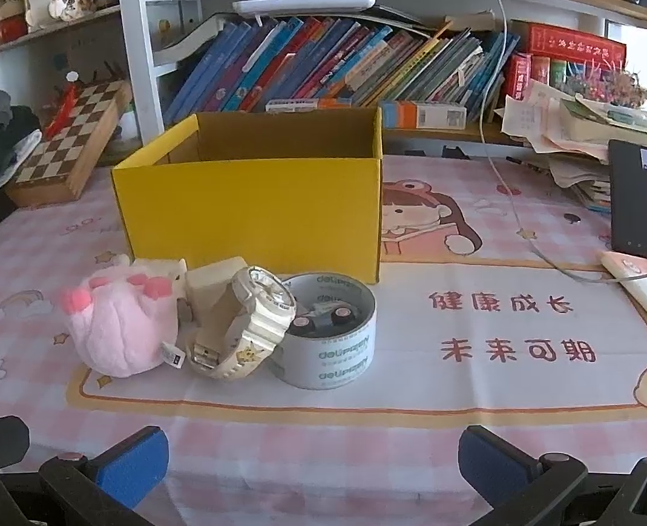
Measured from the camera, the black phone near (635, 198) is 45.9 cm away.
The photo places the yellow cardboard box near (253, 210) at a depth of 36.7 cm.
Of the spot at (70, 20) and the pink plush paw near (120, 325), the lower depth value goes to the pink plush paw near (120, 325).
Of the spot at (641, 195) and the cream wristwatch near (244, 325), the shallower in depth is the cream wristwatch near (244, 325).
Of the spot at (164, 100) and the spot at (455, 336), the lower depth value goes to the spot at (455, 336).
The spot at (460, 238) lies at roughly 47.5 cm from the camera.
